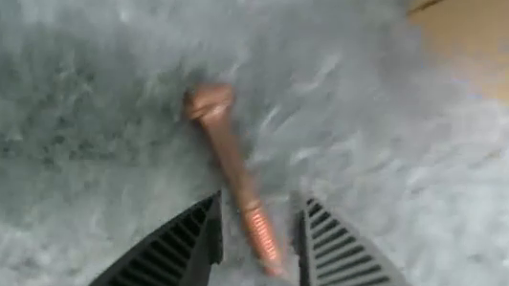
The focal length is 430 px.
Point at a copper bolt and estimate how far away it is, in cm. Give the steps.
Pixel: (230, 166)
Endpoints: (203, 83), (255, 254)
Size in pixels = √((255 - 203)² + (254 - 83)²) = 179 px
Physical size ≈ 6.4 cm
Distance = focal length · physical size / size in pixels = 430 · 6.4 / 179 = 15.4 cm
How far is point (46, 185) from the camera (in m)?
0.135
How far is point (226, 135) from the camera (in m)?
0.151
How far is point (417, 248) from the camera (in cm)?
17.8
